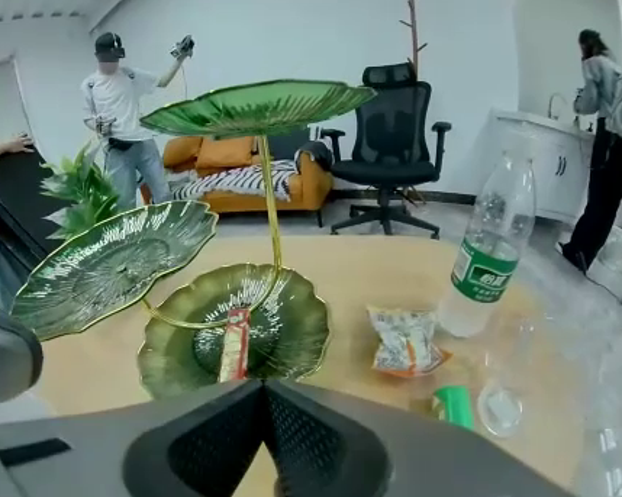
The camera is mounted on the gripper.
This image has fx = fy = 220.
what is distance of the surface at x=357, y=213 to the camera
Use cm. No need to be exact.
About 166 centimeters
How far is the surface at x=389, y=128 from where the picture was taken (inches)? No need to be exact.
About 54 inches
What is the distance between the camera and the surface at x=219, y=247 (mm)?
About 508 millimeters
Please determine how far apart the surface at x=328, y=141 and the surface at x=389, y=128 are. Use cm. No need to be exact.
About 52 centimeters
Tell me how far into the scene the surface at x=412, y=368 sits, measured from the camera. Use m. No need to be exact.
About 0.20 meters
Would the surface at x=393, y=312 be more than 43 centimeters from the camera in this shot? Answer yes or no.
No
